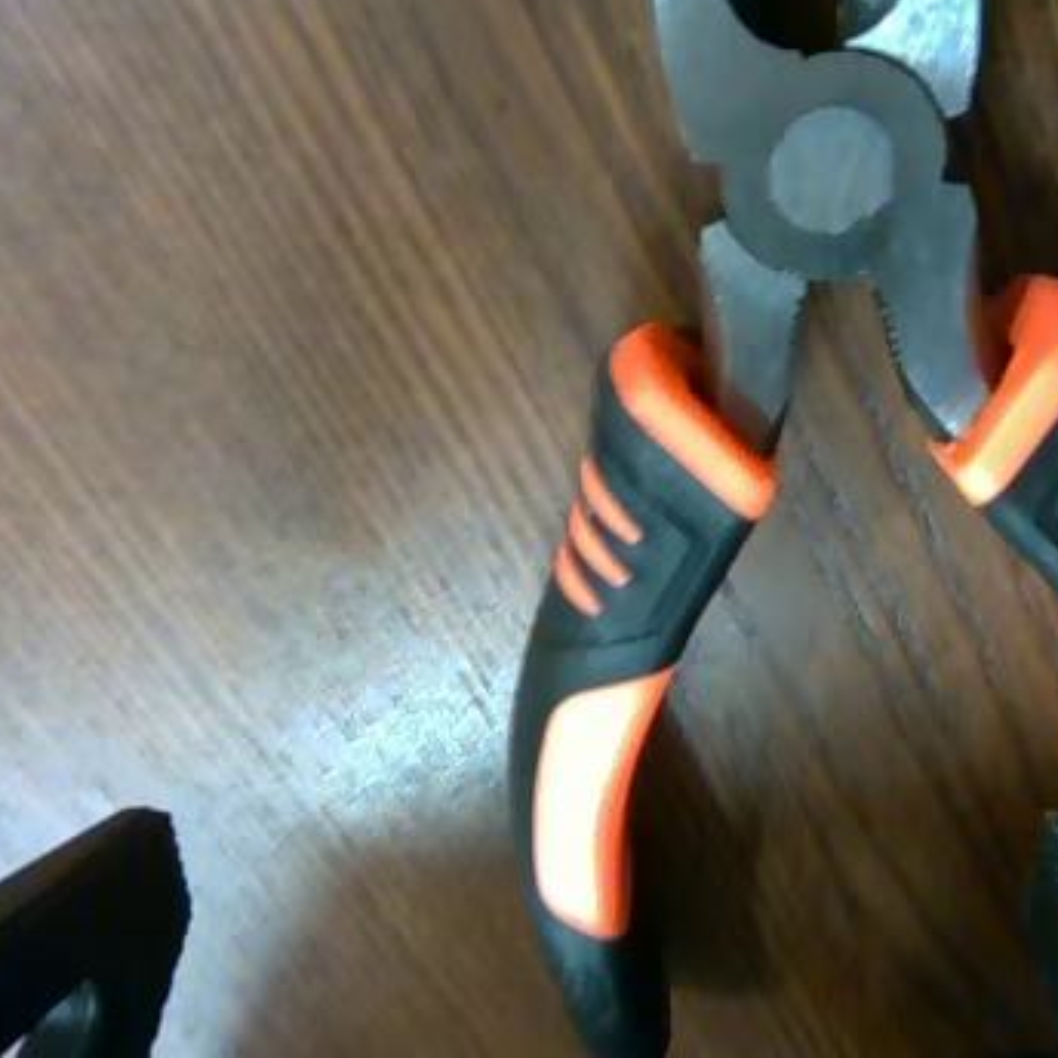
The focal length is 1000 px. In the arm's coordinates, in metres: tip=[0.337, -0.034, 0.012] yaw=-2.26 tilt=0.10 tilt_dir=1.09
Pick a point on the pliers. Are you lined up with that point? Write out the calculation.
Pliers: pixel (819, 124)
Going straight down, the gripper lands at: (610, 813)
Error right in the image ≈ 0.015 m
Error up in the image ≈ 0.065 m
Image right, in the arm's axes = (cos(yaw), sin(yaw)) = (cos(-2.26), sin(-2.26)) = (-0.636, -0.772)
Image up, in the arm's axes = (-sin(yaw), cos(yaw)) = (0.772, -0.636)
Move = error right × image right + error up × image up = 0.015 × (-0.636, -0.772) + 0.065 × (0.772, -0.636) = (0.041, -0.053) m
Goal = tip + move = (0.337, -0.034) + (0.041, -0.053) = (0.378, -0.087) m
Distance to move = √(0.041² + (-0.053)²) = 0.067 m
Lined up (within 0.02 m)? 0.067 ≥ 0.02, so no
